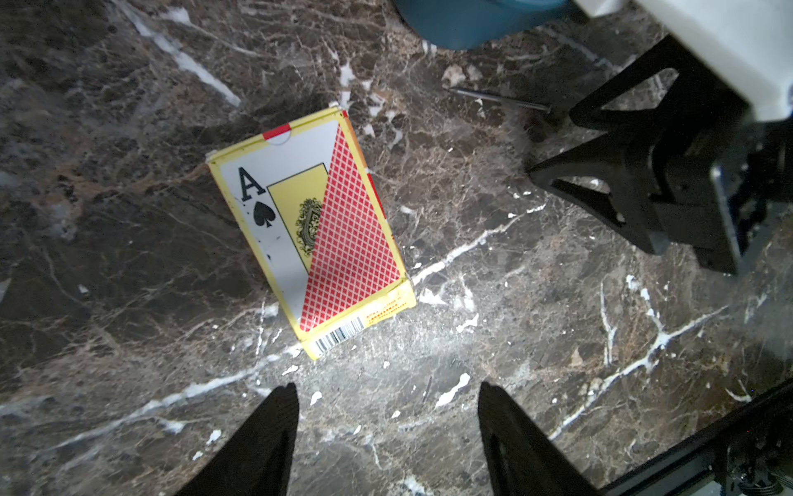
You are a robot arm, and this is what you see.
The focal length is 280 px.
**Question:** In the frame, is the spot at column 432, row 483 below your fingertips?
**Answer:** yes

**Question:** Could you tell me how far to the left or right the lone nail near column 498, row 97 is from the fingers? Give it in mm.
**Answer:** right by 71 mm

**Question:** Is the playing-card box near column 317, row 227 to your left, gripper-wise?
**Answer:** yes

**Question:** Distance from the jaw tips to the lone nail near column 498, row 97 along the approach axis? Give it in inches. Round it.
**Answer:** approx. 5 in

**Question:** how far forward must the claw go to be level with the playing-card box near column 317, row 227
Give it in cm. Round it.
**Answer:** approx. 6 cm

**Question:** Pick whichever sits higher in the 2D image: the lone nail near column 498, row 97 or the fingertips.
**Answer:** the lone nail near column 498, row 97

